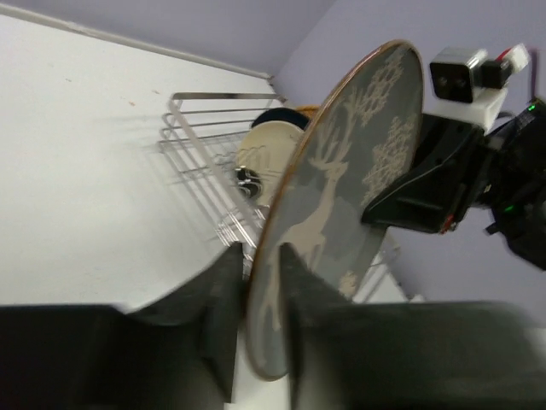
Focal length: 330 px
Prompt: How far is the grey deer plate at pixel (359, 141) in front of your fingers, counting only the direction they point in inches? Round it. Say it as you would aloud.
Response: Three inches.

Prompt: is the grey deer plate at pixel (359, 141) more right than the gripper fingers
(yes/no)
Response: Yes.

